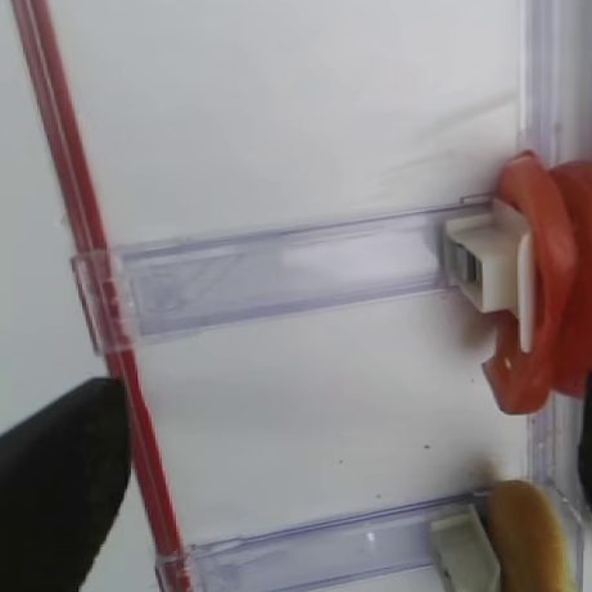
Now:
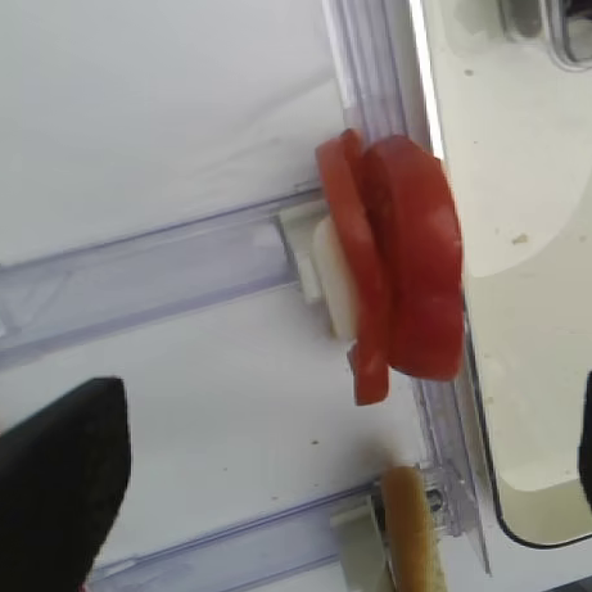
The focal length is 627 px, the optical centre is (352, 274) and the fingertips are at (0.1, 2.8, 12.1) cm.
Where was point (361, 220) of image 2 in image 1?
[567, 237]
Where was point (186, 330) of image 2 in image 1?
[332, 324]
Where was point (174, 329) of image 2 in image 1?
[320, 322]
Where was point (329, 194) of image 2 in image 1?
[532, 209]
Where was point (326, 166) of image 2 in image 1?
[530, 183]
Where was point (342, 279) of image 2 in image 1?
[531, 290]
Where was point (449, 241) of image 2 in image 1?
out of view
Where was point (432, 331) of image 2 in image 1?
out of view
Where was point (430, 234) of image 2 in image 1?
out of view
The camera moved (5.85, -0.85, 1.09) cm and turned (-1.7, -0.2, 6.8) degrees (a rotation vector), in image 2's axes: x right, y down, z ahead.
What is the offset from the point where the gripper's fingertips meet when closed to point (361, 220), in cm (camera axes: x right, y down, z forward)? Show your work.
In image 1: (567, 237)
Lens distortion: small
With the camera's turn undone = (567, 237) rotated by (1.7, 0.2, -6.8) degrees = (563, 193)
Parallax in x = 563 - 361 = 202 px
Pixels from centre = 563 - 352 = 211 px
Depth = (focal length * move right - pixels from centre * move ahead) / parallax = (627 * 5.85 - 211 * 1.09) / 202 = (3667.95 - 229.99) / 202 = 3437.96 / 202 = 17.0 cm
Right of the camera = (x - centre x) * depth / focal length = (361 - 352) * 17.0 / 627 = 0.2 cm
Down from the camera = (y - centre y) * depth / focal length = (220 - 274) * 17.0 / 627 = -1.5 cm
From the fingertips = (right, down, depth) - fingertips = (0.2, -1.5, 17.0) - (0.1, 2.8, 12.1) = (0.1, -4.3, 4.9) cm
Between the fingers? no
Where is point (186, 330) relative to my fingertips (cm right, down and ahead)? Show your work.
In image 1: (332, 324)
Lens distortion: small
With the camera's turn undone = (332, 324) rotated by (1.7, 0.2, -6.8) degrees = (339, 307)
Parallax in x = 339 - 186 = 153 px
Pixels from centre = 339 - 352 = -13 px
Depth = (focal length * move right - pixels from centre * move ahead) / parallax = (627 * 5.85 - (-13) * 1.09) / 153 = (3667.95 - (-14.17)) / 153 = 3682.12 / 153 = 24.1 cm
Right of the camera = (x - centre x) * depth / focal length = (186 - 352) * 24.1 / 627 = -6.4 cm
Down from the camera = (y - centre y) * depth / focal length = (330 - 274) * 24.1 / 627 = 2.2 cm
From the fingertips = (right, down, depth) - fingertips = (-6.4, 2.2, 24.1) - (0.1, 2.8, 12.1) = (-6.5, -0.6, 12.0) cm
Between the fingers? no
